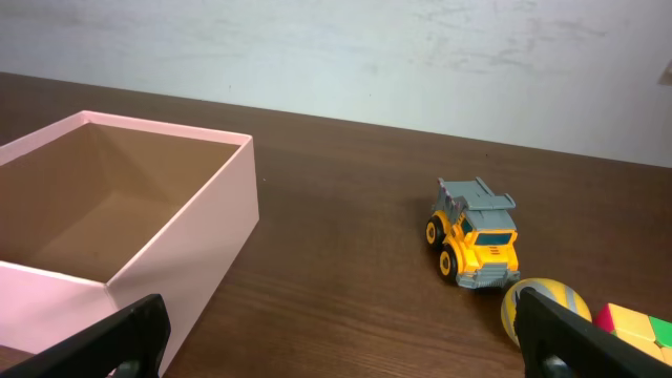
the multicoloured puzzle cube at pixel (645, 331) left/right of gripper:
right
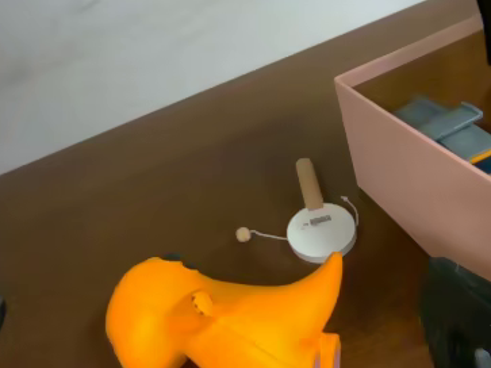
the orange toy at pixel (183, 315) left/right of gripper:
left
